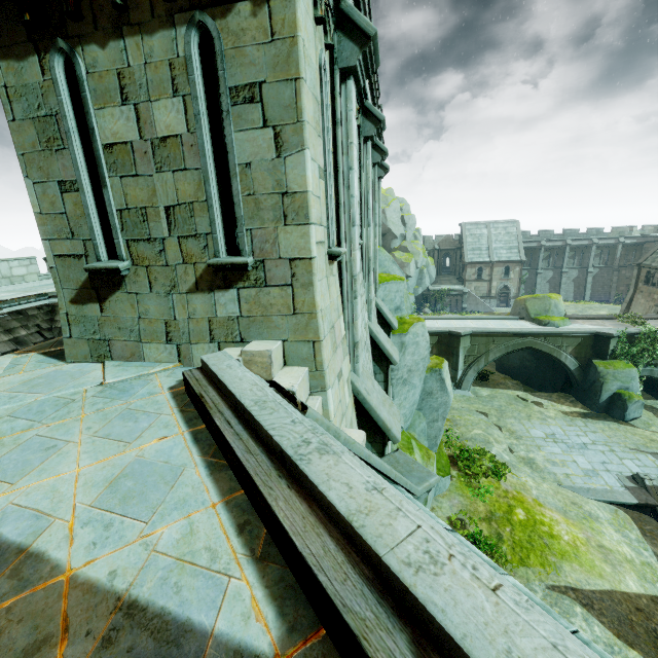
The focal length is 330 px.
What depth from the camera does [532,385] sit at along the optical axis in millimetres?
25000

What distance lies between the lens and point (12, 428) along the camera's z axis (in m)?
2.96

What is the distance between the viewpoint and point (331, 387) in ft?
13.2

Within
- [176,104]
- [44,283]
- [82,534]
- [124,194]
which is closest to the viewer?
[82,534]

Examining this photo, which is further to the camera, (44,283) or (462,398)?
(462,398)

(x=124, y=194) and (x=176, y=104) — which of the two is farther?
(x=124, y=194)

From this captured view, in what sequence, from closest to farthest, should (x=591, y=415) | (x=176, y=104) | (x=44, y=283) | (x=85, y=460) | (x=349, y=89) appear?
(x=85, y=460) < (x=176, y=104) < (x=349, y=89) < (x=44, y=283) < (x=591, y=415)

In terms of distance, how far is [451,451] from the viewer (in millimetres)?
17312

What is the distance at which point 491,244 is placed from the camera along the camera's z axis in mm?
52188

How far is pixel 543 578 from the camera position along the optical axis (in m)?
11.0

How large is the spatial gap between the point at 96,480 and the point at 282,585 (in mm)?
1569

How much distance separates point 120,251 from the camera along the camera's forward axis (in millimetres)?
3918

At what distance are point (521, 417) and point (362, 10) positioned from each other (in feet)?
75.1

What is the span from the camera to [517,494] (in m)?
14.2

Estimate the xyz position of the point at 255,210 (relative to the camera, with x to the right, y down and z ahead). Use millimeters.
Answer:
(-785, -1268, 3514)

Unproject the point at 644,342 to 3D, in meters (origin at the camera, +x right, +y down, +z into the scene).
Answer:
(20.44, 0.90, 21.34)

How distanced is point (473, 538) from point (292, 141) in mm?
14328

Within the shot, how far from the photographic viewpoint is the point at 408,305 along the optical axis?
48.6ft

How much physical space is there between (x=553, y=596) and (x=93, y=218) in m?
15.4

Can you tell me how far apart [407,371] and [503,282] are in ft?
155

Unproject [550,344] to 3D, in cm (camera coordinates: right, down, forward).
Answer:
(1529, 110, 2270)

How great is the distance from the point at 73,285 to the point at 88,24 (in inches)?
110
